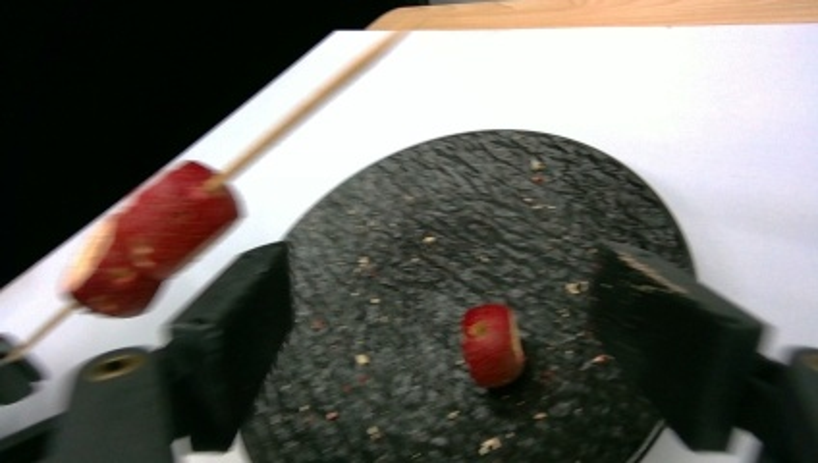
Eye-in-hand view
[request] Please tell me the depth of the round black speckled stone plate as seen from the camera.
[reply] I'd estimate 0.220 metres.
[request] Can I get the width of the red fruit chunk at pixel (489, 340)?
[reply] 0.020 metres or so.
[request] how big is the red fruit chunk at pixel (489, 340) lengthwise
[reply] It comes to about 0.028 metres.
